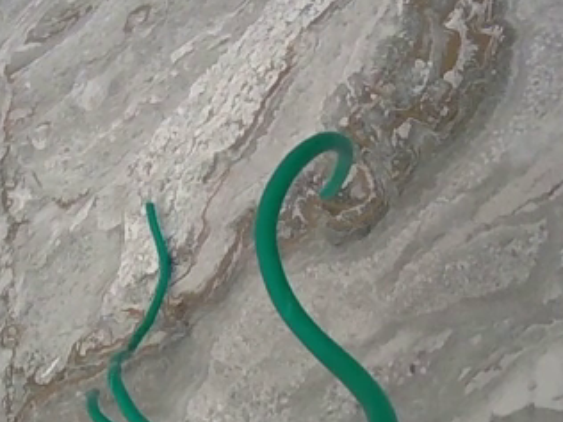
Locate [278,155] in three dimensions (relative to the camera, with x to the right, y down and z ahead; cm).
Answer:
(-0.1, -1.7, 22.4)

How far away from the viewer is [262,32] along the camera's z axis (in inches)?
9.90

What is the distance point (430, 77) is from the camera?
0.208 m

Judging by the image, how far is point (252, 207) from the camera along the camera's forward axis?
0.727 ft

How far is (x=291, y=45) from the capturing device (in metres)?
0.242

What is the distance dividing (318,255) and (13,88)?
188 millimetres

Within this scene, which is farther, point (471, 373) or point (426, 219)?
point (426, 219)

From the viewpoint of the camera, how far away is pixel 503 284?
0.171m

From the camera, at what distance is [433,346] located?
6.79 inches

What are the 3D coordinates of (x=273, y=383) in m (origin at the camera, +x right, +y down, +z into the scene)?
(-0.002, 0.048, 0.190)

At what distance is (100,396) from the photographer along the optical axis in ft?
0.721

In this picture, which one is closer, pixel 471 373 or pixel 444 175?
pixel 471 373

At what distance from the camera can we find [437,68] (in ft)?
0.681

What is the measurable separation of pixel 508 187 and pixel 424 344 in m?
0.046

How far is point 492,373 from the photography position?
162 millimetres

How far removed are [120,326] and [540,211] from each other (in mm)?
135

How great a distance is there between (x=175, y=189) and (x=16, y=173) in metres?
0.089

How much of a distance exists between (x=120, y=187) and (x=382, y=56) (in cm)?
10.4

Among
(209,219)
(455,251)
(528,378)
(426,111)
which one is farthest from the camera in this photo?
(209,219)

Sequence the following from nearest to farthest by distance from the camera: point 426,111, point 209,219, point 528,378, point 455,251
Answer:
1. point 528,378
2. point 455,251
3. point 426,111
4. point 209,219

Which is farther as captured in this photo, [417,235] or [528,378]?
[417,235]

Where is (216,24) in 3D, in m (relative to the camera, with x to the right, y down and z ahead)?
(-0.024, -0.068, 0.266)

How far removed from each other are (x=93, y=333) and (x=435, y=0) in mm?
152
